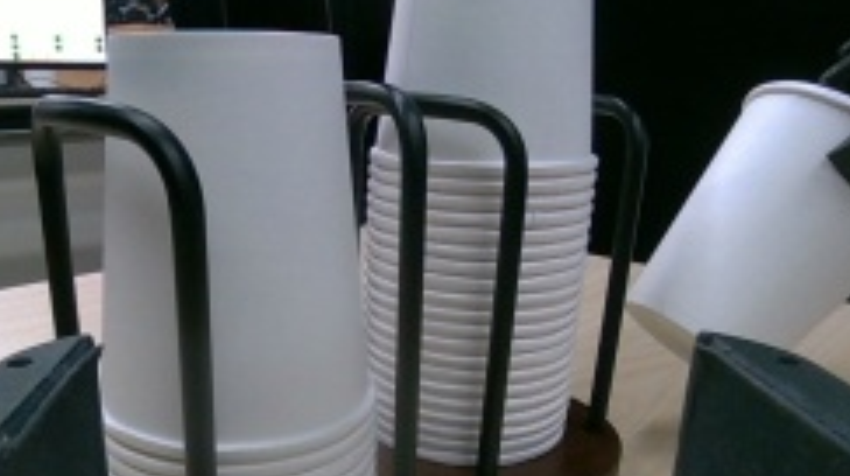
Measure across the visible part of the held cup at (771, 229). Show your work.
Physical size ≈ 6.3 cm
Edges: (707, 171), (847, 297)
Size in the image = sqrt((847 - 707)^2 + (297 - 171)^2) = 188 px
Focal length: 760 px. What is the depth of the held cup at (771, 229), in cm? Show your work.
Depth = focal length * physical size / size in the image = 760 * 6.3 / 188 = 25.5 cm
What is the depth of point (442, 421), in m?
0.250
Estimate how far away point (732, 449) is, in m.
0.086
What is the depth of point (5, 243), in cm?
166.4
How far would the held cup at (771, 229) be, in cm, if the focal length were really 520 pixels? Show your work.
Depth = focal length * physical size / size in the image = 520 * 6.3 / 188 = 17.4 cm
